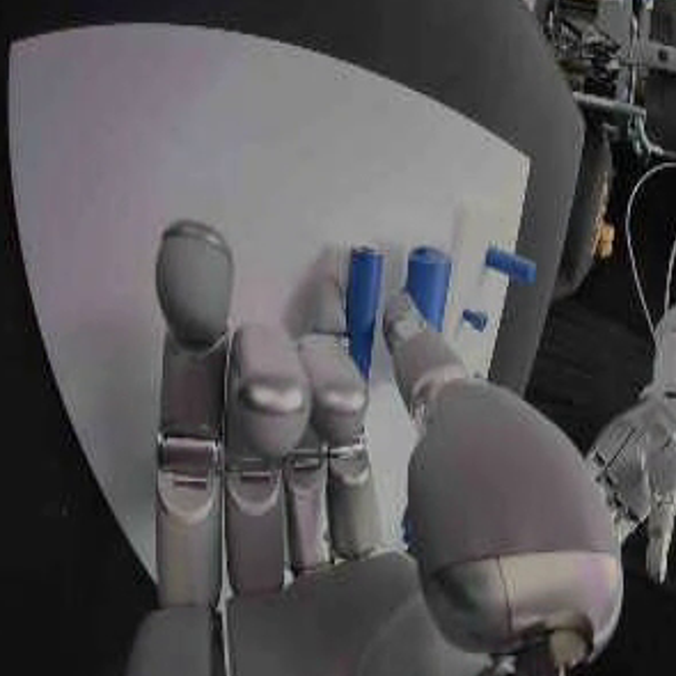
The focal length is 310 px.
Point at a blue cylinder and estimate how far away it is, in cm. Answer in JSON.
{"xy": [429, 269], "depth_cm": 15.1}
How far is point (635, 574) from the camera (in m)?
0.746
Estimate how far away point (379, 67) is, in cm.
11.9
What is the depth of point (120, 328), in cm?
7.9
